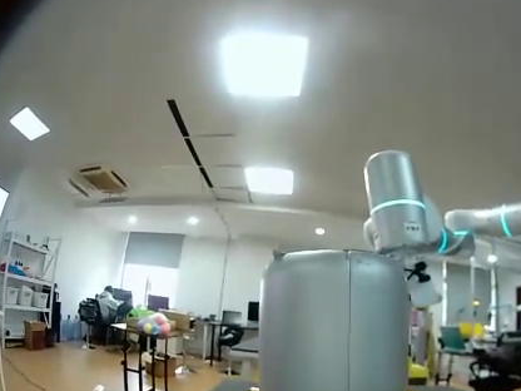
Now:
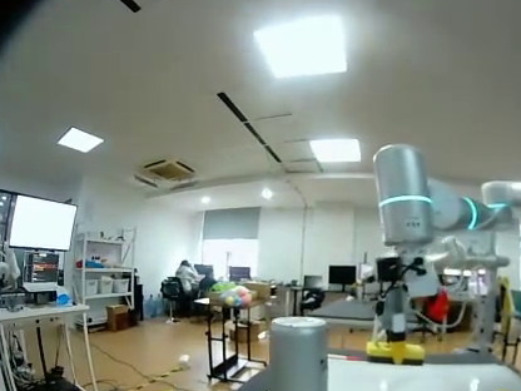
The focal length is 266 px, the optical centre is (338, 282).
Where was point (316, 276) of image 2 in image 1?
[235, 312]
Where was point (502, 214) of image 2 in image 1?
[466, 241]
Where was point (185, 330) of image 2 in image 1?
[101, 358]
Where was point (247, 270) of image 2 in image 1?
[166, 300]
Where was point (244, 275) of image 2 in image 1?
[163, 305]
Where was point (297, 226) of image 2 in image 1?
[219, 258]
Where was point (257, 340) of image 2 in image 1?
[174, 375]
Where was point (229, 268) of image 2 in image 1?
[148, 297]
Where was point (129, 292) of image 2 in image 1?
[47, 309]
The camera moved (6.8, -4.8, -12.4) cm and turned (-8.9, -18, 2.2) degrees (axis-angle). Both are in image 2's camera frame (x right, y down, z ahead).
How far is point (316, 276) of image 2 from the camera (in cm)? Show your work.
Same point in image 1: (235, 312)
Lens distortion: too large to triangulate
Depth ≈ 493.7 cm
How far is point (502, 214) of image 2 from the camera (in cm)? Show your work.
Same point in image 1: (466, 241)
Lens distortion: too large to triangulate
Depth ≈ 66.3 cm
